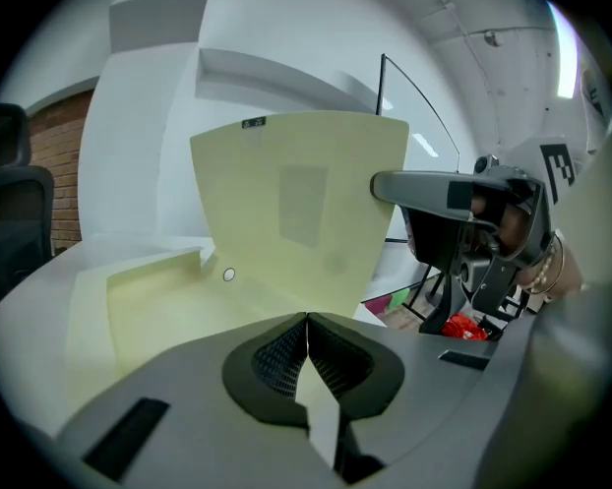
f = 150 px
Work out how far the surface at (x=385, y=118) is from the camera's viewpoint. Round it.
Approx. 9 cm
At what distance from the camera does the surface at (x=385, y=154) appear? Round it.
Approx. 10 cm
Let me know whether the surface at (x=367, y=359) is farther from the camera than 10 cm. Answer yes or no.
No
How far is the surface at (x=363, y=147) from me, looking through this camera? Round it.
Approx. 10 cm
